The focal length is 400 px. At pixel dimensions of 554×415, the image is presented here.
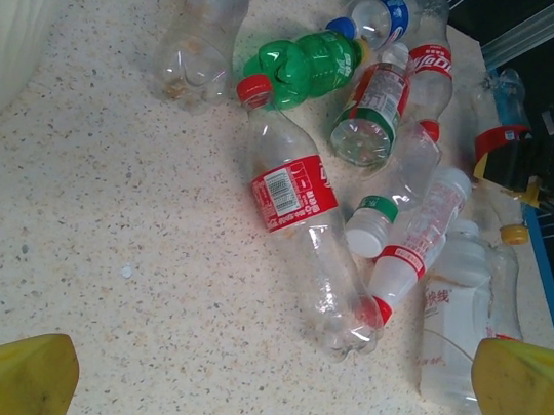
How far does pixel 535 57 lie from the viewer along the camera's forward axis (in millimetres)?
737

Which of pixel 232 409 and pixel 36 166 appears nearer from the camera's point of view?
pixel 36 166

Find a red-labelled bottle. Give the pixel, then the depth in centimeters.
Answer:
[501, 130], 55.8 centimeters

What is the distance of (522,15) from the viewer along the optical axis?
2.311ft

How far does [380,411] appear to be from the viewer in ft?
1.213

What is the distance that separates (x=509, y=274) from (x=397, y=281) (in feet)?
0.558

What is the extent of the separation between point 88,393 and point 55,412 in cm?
18.2

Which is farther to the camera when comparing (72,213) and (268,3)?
(268,3)

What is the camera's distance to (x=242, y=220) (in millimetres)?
339

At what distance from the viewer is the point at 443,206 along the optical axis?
16.66 inches

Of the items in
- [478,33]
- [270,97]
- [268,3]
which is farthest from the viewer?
[478,33]

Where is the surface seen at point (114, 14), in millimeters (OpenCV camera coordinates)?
(-132, -157, 320)

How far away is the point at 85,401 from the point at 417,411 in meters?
0.315

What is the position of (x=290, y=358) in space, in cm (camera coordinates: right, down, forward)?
(1.1, 12.5, 33.0)

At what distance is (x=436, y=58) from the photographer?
1.649 feet

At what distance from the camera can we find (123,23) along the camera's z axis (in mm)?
323

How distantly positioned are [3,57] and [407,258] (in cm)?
35.1

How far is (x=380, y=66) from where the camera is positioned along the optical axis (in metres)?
0.442
